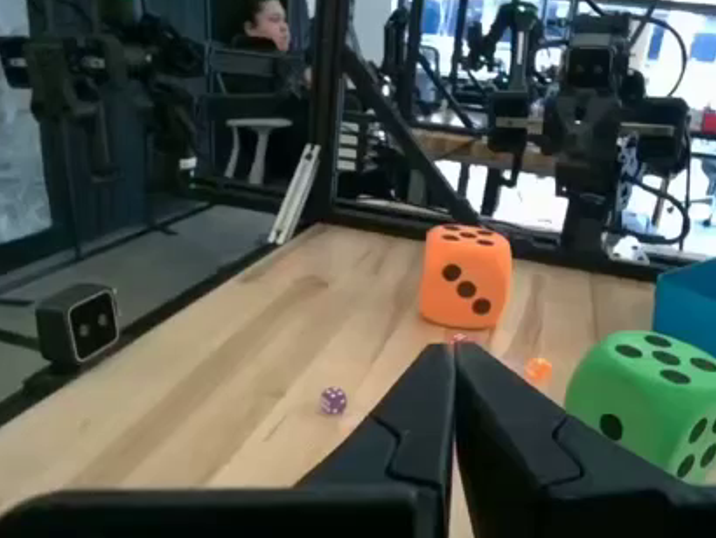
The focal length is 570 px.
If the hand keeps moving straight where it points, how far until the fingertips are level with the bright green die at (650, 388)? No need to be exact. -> Approximately 19 cm.
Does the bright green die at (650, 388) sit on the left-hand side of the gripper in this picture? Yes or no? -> No.
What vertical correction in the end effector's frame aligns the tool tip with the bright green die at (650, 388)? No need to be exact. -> 12 cm down.
